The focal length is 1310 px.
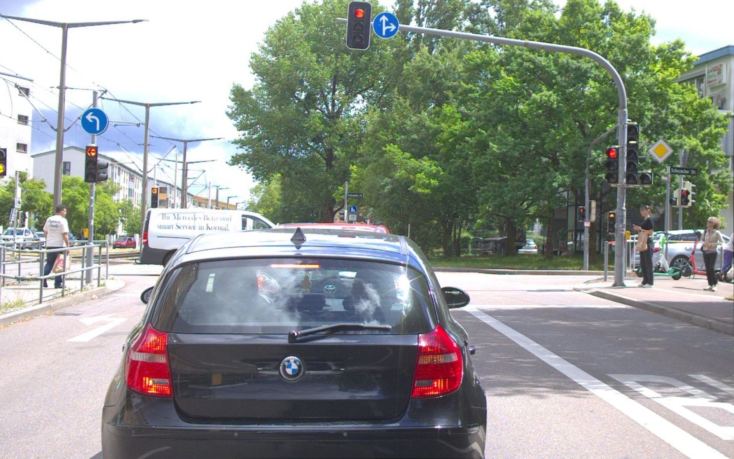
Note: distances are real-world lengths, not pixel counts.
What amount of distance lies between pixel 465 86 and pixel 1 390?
58916 mm

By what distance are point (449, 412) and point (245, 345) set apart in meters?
0.87

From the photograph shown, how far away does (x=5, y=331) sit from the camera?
17.1 m

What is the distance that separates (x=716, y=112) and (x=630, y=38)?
584 centimetres

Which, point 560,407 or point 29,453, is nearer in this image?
point 29,453

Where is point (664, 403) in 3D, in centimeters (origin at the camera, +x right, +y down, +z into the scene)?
(250, 148, 1092)

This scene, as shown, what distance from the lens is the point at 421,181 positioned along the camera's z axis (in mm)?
69480

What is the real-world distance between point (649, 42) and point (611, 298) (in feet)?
106

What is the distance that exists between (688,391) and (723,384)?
81cm

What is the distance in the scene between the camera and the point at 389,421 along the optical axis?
211 inches

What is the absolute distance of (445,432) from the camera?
5.32 m

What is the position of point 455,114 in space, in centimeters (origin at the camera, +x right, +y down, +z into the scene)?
(461, -551, 6625)

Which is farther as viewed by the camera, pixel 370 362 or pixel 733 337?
pixel 733 337

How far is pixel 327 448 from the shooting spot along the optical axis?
527 cm

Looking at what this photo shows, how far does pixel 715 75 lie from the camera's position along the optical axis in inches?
2593

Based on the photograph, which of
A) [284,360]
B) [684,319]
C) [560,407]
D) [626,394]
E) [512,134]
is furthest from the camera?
[512,134]

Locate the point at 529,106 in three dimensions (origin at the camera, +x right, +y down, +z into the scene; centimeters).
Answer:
(743, -529, 5909)

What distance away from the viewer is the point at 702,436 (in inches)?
366

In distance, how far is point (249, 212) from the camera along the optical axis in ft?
122

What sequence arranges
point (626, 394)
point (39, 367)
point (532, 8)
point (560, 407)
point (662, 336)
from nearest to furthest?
point (560, 407), point (626, 394), point (39, 367), point (662, 336), point (532, 8)

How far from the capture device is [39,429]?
9235 mm

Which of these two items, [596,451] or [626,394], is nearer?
[596,451]

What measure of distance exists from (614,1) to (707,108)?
6.42 m
